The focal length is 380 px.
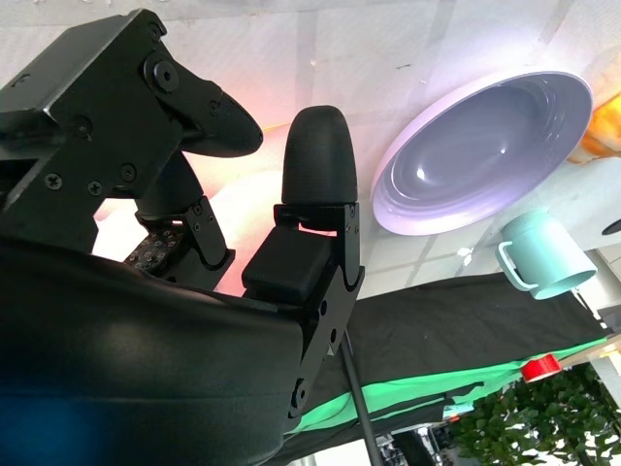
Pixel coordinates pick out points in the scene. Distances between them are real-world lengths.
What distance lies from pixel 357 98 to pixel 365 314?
29.98 inches

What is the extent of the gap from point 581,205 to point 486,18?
408mm

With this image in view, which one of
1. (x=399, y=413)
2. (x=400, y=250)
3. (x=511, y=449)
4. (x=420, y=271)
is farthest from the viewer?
(x=511, y=449)

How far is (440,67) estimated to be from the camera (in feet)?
0.872

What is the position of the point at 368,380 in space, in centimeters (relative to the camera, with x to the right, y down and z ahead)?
(12.4, 32.6, 86.3)

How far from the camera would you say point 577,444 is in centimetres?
395.3

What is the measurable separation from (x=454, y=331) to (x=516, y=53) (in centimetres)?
81.8

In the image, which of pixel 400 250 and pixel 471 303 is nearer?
pixel 400 250

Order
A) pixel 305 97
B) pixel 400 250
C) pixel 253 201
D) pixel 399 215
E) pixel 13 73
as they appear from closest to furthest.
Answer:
pixel 13 73 < pixel 305 97 < pixel 253 201 < pixel 399 215 < pixel 400 250

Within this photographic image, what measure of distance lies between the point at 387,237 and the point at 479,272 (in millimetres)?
288

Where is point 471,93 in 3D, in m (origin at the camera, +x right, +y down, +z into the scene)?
(0.108, -0.097, 0.259)

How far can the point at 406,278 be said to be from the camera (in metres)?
0.574

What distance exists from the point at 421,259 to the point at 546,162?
21.6cm

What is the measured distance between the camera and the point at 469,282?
42.30 inches

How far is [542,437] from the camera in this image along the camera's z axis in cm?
405.0

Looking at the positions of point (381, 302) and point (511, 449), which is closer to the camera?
point (381, 302)

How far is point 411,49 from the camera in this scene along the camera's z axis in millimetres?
247

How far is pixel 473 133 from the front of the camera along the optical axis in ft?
1.085

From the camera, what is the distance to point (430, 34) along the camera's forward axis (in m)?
0.242

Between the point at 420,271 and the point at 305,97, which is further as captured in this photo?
the point at 420,271

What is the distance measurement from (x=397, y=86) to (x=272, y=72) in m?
0.092

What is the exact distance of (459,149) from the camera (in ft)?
1.128

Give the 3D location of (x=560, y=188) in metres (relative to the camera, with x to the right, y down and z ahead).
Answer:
(0.309, -0.059, 0.474)
